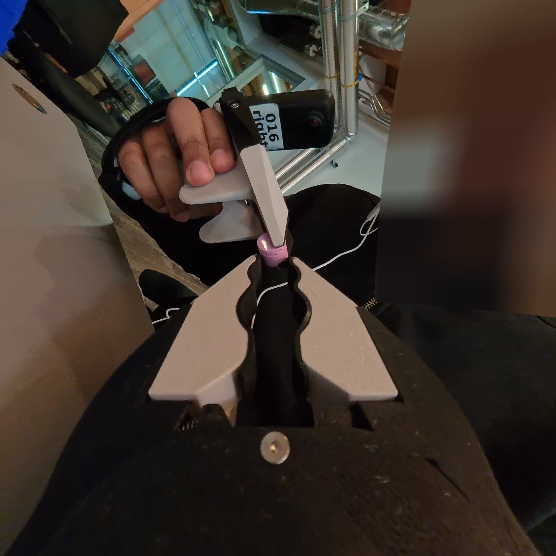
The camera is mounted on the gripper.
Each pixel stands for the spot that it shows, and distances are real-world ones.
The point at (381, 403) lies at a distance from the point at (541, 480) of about 0.202 meters.
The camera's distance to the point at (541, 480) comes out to 0.158 meters.
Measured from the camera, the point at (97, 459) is 0.051 meters away.
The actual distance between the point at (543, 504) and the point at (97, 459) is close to 0.252 meters.
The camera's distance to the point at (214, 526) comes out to 0.040 meters.
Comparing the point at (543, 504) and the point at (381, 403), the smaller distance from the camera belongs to the point at (381, 403).
